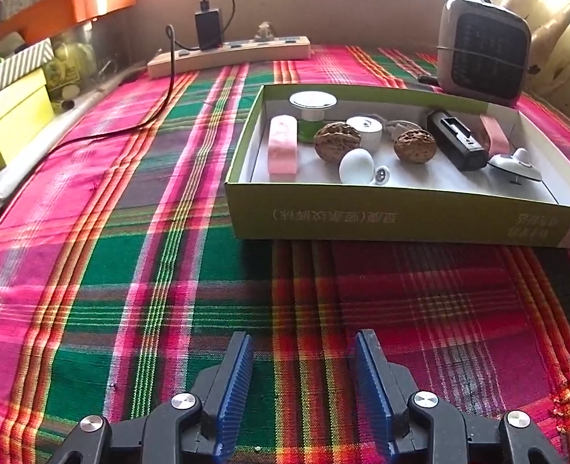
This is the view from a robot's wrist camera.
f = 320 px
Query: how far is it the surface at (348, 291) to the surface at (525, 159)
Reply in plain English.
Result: It's about 17.7 centimeters.
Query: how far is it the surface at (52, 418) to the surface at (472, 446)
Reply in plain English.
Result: It's about 16.5 centimeters.
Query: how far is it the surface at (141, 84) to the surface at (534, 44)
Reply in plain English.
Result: It's about 71.0 centimeters.
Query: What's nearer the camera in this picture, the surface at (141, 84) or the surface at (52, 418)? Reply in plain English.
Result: Going with the surface at (52, 418).
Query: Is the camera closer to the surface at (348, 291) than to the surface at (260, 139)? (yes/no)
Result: Yes.
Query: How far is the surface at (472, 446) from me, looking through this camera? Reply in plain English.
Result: Depth: 5.5 centimeters.
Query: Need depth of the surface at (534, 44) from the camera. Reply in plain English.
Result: It's roughly 39.1 centimeters from the lens.
